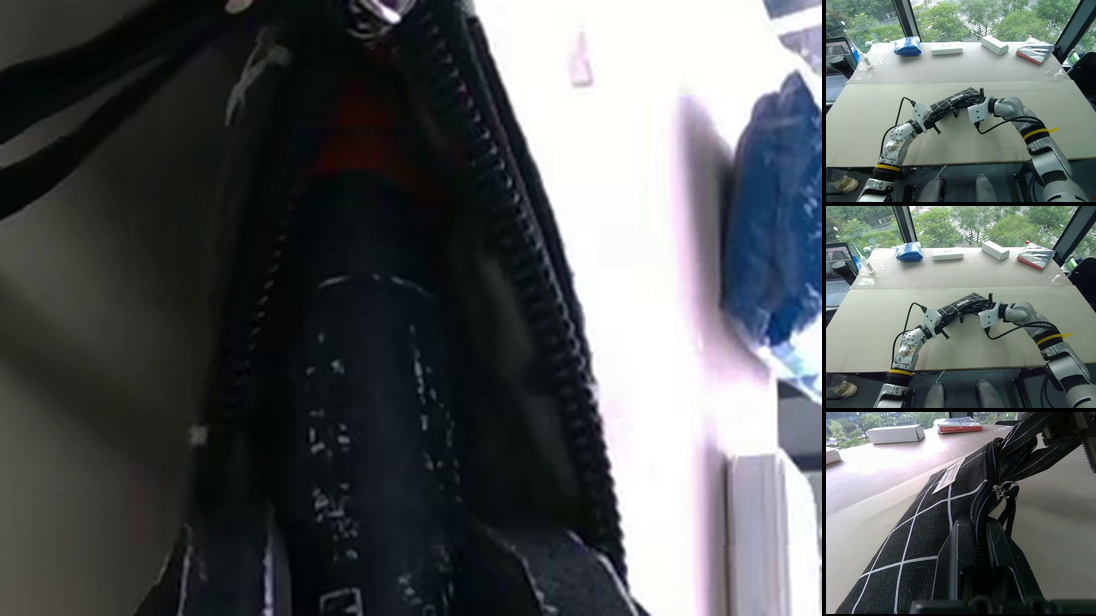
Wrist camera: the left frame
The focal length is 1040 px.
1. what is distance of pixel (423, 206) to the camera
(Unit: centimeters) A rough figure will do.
11
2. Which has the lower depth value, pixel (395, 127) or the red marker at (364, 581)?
red marker at (364, 581)
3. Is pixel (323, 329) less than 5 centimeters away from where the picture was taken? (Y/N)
N
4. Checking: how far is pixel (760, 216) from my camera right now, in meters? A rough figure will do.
0.54
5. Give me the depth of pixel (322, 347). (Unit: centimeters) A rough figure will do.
10
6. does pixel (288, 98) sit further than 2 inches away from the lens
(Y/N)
Y
